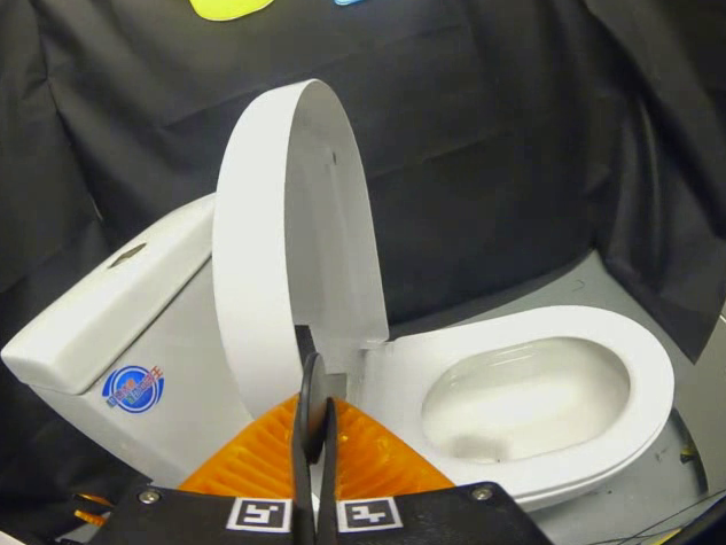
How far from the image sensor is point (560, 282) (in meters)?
1.128

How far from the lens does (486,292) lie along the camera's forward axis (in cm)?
120.0

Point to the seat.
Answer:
(553, 390)

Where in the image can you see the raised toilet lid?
(289,240)

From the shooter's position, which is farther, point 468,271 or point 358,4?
point 468,271

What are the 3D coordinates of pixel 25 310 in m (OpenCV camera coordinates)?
(-0.770, 0.125, 0.607)

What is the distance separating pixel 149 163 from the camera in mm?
869

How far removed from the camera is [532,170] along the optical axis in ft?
3.361

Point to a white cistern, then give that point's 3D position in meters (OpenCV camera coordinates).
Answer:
[117,321], at (-0.166, 0.043, 0.217)

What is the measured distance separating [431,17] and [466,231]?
0.731m

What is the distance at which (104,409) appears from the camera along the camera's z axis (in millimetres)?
187

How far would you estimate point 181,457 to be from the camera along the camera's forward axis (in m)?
0.232

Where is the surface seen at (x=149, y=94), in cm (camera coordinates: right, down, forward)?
(-57.6, -55.4, 79.8)

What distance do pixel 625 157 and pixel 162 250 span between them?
1.258 meters

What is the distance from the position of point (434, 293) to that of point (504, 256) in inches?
10.32

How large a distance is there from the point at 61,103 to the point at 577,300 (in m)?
1.687

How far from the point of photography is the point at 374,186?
998mm

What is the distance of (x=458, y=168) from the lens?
3.277ft

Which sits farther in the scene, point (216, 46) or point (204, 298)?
point (216, 46)

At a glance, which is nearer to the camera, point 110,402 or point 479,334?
point 110,402
